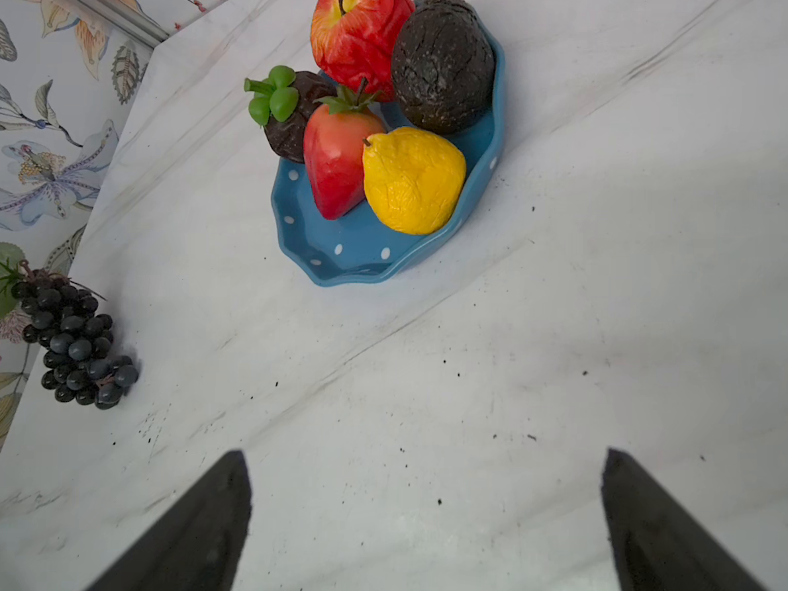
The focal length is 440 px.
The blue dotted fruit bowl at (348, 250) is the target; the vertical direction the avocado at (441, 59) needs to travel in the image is down.
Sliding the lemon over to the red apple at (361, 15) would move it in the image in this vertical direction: up.
